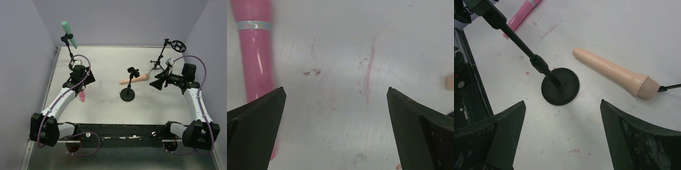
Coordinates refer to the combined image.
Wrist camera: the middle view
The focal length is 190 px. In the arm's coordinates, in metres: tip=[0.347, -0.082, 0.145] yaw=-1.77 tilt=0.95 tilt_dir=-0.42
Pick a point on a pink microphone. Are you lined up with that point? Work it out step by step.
Pink microphone: at (253, 48)
Where the gripper would land if lowered vertically: (313, 85)
Gap right in the image ≈ -0.078 m
Gap up in the image ≈ 0.047 m
Image right, in the arm's axes = (cos(yaw), sin(yaw)) = (cos(-1.77), sin(-1.77)) = (-0.198, -0.980)
Image up, in the arm's axes = (-sin(yaw), cos(yaw)) = (0.980, -0.198)
Move = gap right * image right + gap up * image up = -0.078 * (-0.198, -0.980) + 0.047 * (0.980, -0.198) = (0.062, 0.067) m
Target = tip + move = (0.347, -0.082) + (0.062, 0.067) = (0.409, -0.015) m
Length of the move = sqrt(0.062^2 + 0.067^2) = 0.091 m
Lined up (within 0.02 m)? 0.091 >= 0.02, so no
